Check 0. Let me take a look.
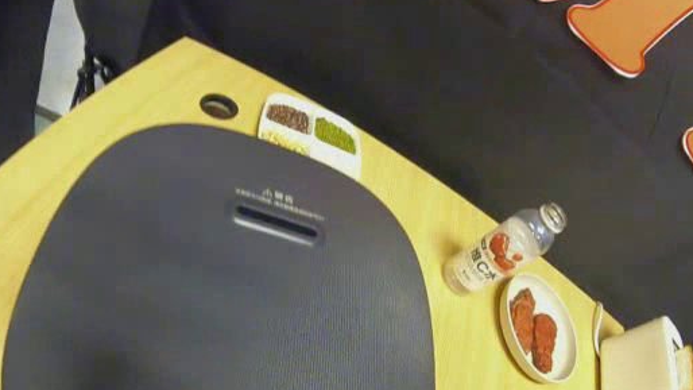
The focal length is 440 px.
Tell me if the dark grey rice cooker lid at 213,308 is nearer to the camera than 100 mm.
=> no
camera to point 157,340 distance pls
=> approx. 156 mm
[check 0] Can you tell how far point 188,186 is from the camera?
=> approx. 220 mm
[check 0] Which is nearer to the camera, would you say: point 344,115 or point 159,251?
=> point 159,251
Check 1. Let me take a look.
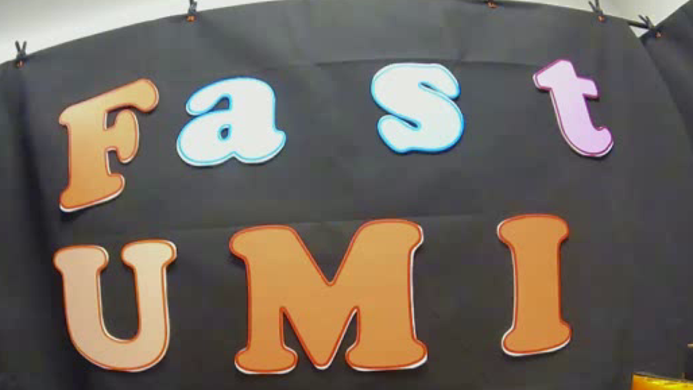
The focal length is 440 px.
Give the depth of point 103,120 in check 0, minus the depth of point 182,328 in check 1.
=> -225 mm
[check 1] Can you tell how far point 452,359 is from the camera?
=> approx. 712 mm
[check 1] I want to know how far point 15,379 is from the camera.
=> approx. 701 mm
